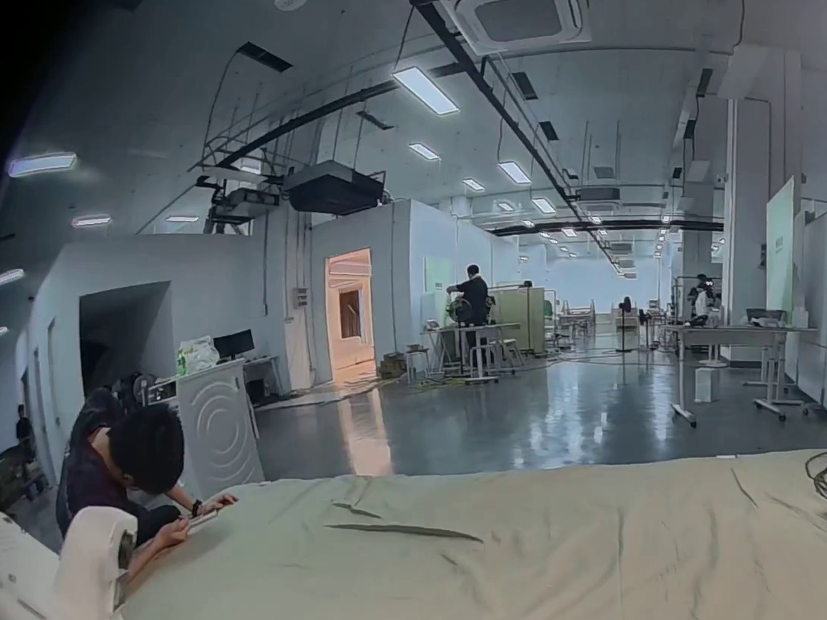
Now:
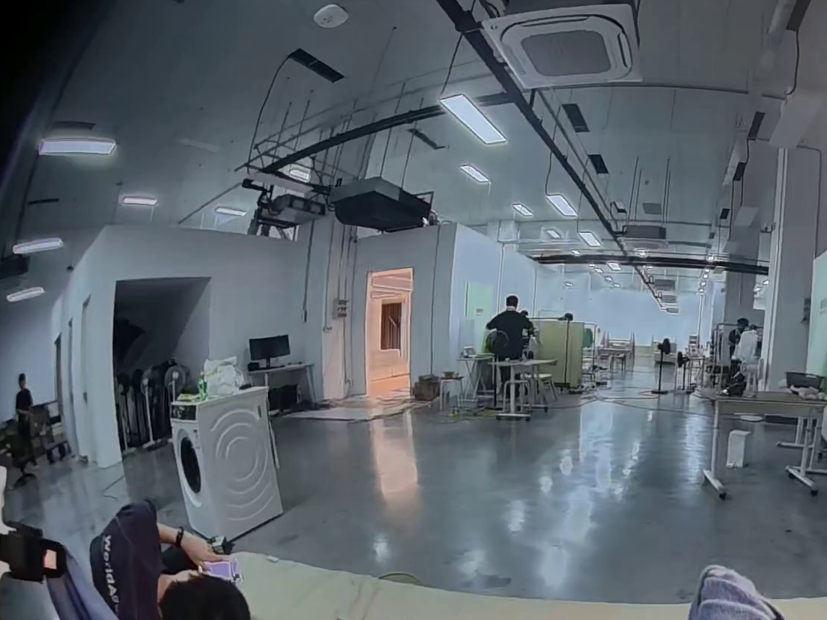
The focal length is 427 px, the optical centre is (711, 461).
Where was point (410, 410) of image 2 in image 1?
[378, 388]
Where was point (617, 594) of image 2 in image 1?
hidden
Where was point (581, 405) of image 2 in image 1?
[547, 366]
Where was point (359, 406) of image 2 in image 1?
[326, 391]
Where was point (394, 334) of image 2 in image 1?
[353, 322]
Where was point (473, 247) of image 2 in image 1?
[429, 223]
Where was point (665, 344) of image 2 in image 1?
[626, 303]
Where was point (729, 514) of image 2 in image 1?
[702, 440]
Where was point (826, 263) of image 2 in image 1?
[779, 203]
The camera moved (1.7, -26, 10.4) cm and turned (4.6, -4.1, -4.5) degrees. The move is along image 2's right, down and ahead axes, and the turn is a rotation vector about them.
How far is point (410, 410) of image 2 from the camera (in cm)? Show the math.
Match in image 1: (378, 388)
Lens distortion: too large to triangulate
Depth by eye ≈ 525.4 cm
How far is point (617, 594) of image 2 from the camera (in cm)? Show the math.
Match in image 1: hidden, so can't triangulate
Depth by eye ≈ 182.4 cm
